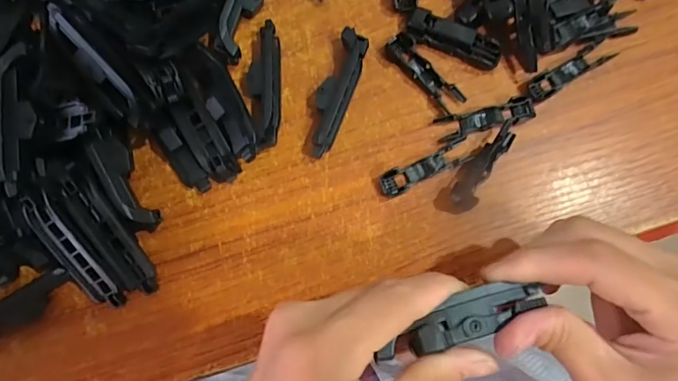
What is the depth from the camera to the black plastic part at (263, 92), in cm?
24.6
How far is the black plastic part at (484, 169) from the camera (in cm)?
23.9
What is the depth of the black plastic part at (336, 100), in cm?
24.5
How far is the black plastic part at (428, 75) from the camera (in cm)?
25.1
